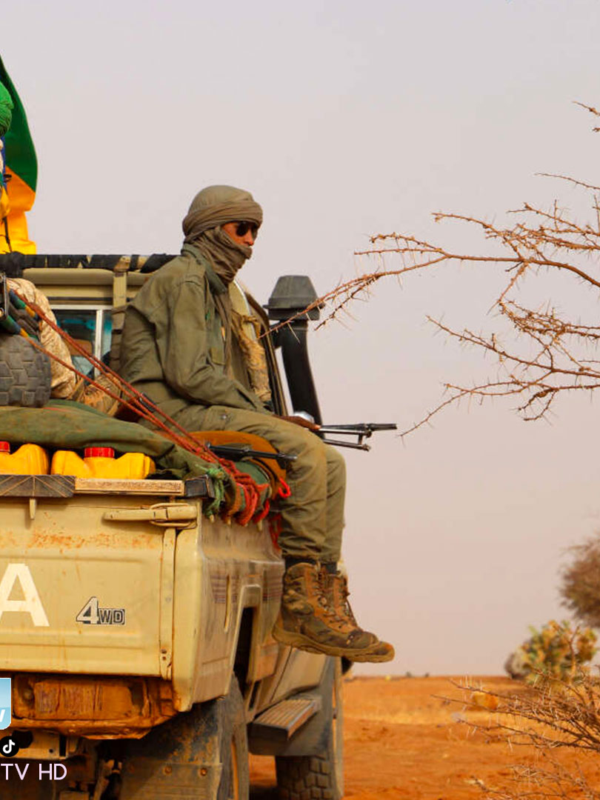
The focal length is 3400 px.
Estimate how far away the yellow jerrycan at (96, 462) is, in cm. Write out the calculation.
Opposite edges: (51, 461), (154, 465)
Real span ≈ 30.5 cm
Span in pixels = √((154 − 51)² + (465 − 461)²) = 103 px
Depth = focal length × real span / span in pixels = 3400 × 30.5 / 103 = 1006.8 cm
